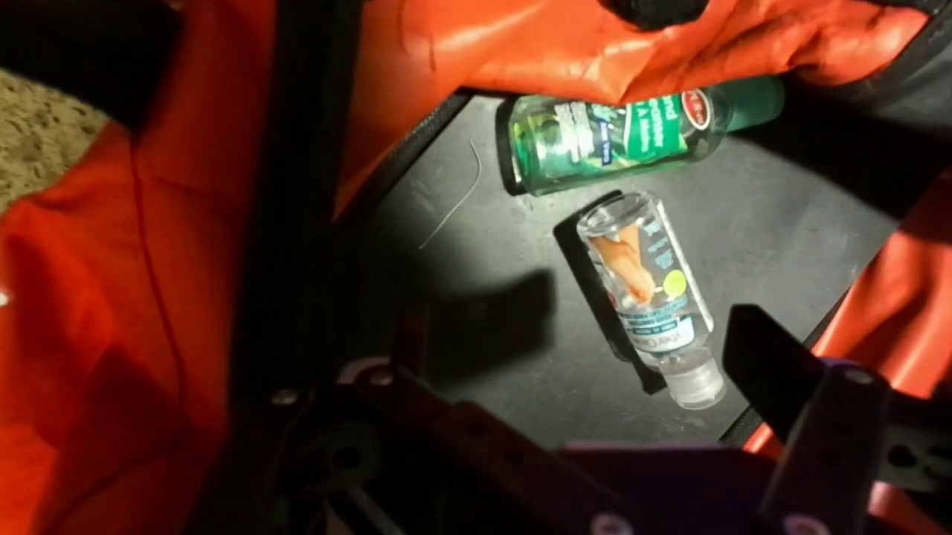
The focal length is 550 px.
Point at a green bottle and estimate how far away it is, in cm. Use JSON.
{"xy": [583, 143], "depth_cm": 20.5}
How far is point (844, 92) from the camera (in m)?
0.18
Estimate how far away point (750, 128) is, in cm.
25.2
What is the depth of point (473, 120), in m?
0.22
